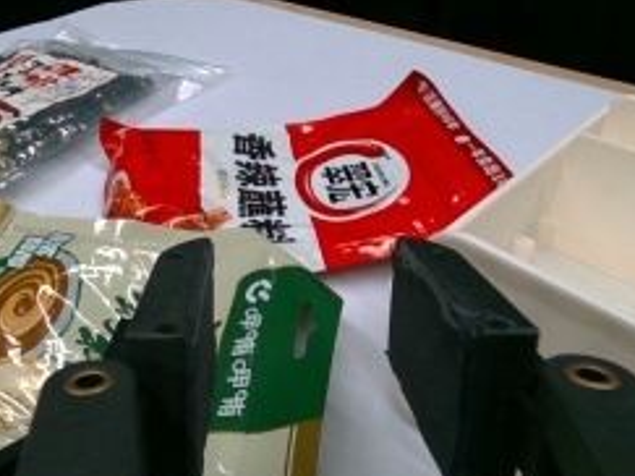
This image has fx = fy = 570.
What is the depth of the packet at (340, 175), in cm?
29.9
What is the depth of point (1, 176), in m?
0.327
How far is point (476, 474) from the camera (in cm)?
7.8
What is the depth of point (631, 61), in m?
1.844
